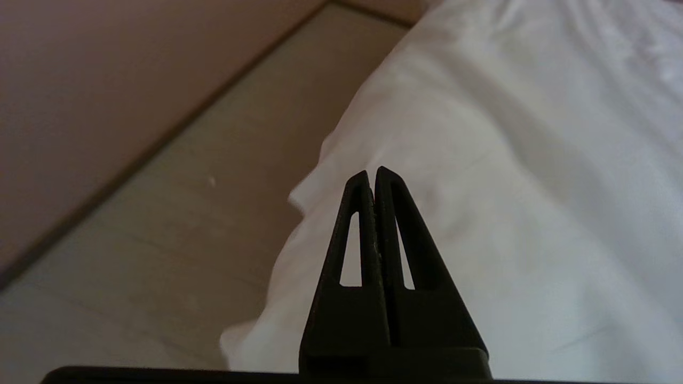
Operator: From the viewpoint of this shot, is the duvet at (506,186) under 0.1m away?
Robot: No.
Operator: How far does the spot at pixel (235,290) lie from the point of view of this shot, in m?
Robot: 0.845m.
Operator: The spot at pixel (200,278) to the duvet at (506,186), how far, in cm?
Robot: 76.8cm.
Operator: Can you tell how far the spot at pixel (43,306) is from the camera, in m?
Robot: 0.761m.
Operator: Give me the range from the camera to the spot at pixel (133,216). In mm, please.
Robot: 921mm.
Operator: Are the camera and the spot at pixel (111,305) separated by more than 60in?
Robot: No.
